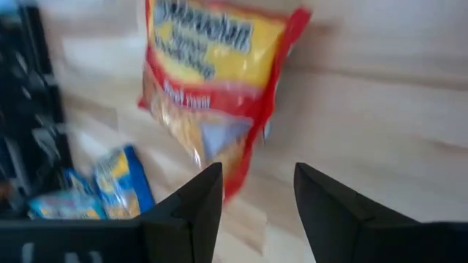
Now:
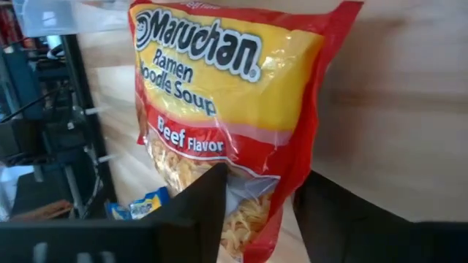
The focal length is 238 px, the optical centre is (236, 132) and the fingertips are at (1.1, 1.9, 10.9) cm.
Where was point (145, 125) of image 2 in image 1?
[150, 88]
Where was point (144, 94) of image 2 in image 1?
[156, 63]
